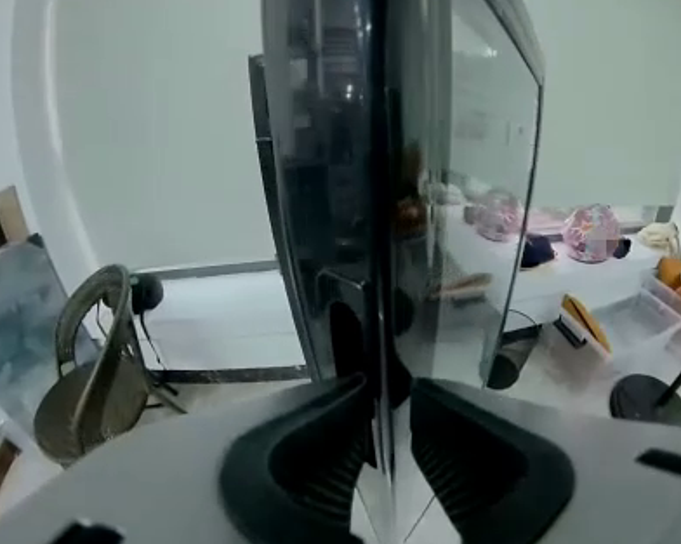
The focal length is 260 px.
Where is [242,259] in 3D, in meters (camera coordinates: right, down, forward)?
(-0.408, -0.048, 1.084)

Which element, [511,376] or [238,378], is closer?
[511,376]

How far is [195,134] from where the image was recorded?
0.793 metres

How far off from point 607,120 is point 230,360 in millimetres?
1970

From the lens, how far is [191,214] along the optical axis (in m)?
0.957

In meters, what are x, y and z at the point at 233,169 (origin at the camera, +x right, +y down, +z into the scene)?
(-0.385, -0.352, 0.876)

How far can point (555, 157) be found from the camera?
0.806m

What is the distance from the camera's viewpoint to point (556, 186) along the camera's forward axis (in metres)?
0.873

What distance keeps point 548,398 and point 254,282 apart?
4.157 feet

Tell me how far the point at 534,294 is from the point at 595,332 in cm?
28.8

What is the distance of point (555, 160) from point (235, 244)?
138.4 cm

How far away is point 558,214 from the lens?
1.044 meters

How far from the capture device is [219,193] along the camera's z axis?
3.031 ft

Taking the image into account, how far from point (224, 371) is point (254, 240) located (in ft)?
1.826

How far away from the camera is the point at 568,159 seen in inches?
31.63

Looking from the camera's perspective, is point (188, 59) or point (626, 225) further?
point (626, 225)

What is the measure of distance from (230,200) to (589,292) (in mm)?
1608

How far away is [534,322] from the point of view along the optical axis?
3.109ft

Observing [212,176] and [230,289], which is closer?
[212,176]

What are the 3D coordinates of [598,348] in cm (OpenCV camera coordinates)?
(88.5, 29.3, 63.2)

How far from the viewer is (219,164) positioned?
33.83 inches
